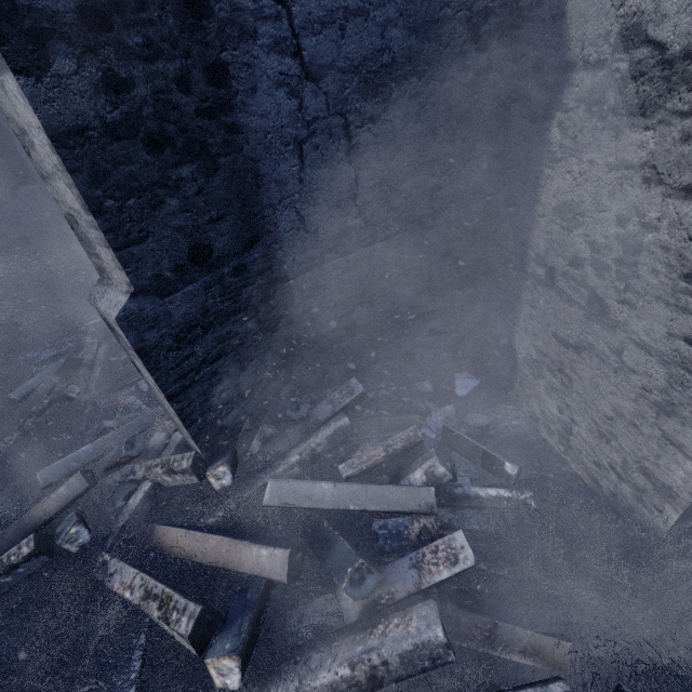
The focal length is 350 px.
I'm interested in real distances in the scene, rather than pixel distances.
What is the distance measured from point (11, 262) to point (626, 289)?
51.6 ft

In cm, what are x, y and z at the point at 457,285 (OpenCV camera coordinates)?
(128, -69, 396)

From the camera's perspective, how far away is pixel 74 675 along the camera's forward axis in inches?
96.8

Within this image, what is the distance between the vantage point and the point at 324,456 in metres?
3.46

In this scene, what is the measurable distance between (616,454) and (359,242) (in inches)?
115

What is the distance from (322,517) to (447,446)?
156cm

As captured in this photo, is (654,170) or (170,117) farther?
(170,117)

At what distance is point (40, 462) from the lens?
409cm

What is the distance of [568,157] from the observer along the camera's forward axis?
8.62ft

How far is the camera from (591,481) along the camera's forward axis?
3.27 meters

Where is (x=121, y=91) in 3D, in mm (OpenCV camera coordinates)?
(-1360, -1544, 2098)

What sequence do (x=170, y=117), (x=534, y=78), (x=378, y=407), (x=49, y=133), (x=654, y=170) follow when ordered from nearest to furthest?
1. (x=49, y=133)
2. (x=654, y=170)
3. (x=170, y=117)
4. (x=534, y=78)
5. (x=378, y=407)

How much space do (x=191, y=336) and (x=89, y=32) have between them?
76.0 inches

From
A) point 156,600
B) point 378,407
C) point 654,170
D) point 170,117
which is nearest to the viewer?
point 654,170

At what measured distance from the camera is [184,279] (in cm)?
274

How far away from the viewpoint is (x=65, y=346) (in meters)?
6.60

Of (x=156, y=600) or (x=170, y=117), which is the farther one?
(x=156, y=600)

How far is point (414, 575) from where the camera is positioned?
7.98ft

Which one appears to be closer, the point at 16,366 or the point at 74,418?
the point at 74,418

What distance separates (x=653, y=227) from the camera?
217 cm

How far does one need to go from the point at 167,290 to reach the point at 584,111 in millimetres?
3271

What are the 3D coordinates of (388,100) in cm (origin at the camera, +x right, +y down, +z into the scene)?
(35, -201, 282)

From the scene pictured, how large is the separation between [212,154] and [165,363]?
65.9 inches
